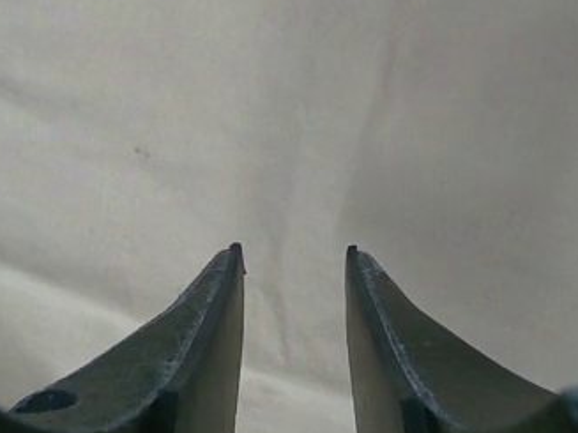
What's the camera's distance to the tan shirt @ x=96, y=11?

19.9 cm.

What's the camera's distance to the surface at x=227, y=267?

13.6 cm.

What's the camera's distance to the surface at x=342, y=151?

18.5 cm.

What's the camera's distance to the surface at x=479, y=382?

8.1 cm.

